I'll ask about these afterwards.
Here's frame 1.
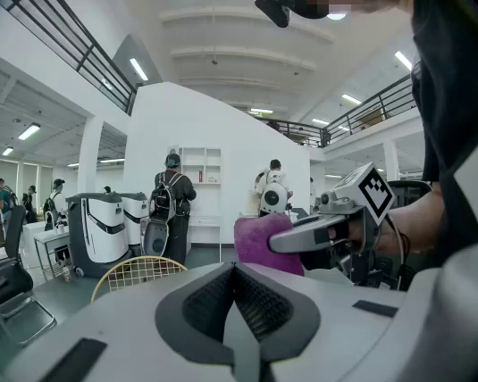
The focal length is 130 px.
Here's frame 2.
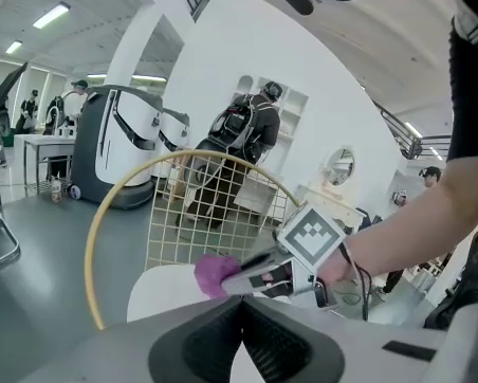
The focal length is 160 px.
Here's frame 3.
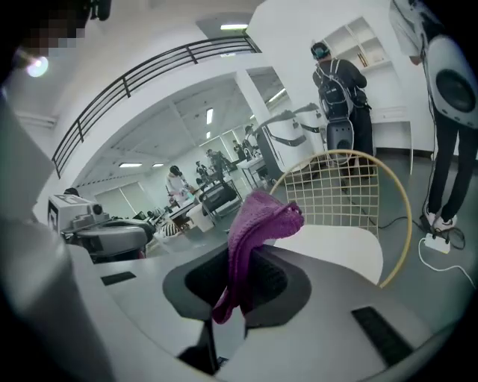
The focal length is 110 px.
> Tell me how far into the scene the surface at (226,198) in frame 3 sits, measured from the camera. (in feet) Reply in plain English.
Measured from the camera, the surface at (226,198) in frame 3 is 4.8 ft away.
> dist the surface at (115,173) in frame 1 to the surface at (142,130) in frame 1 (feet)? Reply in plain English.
Measured in 3D, the distance from the surface at (115,173) in frame 1 to the surface at (142,130) in frame 1 is 9.8 ft.
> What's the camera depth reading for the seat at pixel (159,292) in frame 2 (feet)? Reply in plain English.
The range from the camera to the seat at pixel (159,292) in frame 2 is 0.8 ft.
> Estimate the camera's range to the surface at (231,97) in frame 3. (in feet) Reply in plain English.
The range from the camera to the surface at (231,97) in frame 3 is 10.0 ft.
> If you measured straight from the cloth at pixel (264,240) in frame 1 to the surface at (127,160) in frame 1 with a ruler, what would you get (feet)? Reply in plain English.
The distance separating the cloth at pixel (264,240) in frame 1 and the surface at (127,160) in frame 1 is roughly 10.8 ft.
